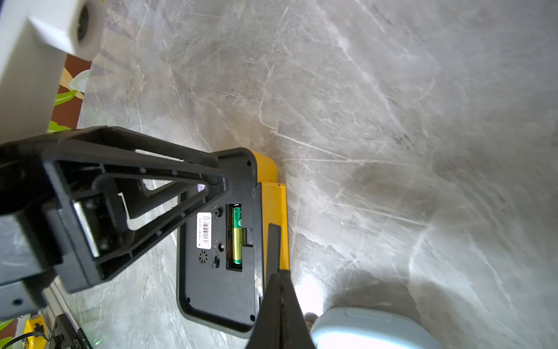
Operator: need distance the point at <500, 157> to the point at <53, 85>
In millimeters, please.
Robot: roughly 268mm
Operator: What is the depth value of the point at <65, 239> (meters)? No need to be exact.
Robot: Somewhere near 0.09m.
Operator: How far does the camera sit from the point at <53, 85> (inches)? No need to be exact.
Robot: About 4in from the camera.
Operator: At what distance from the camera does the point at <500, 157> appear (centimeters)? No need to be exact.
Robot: 13cm.
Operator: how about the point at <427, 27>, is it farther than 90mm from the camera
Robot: Yes.
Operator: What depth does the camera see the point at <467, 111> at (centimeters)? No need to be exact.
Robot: It's roughly 14cm from the lens.
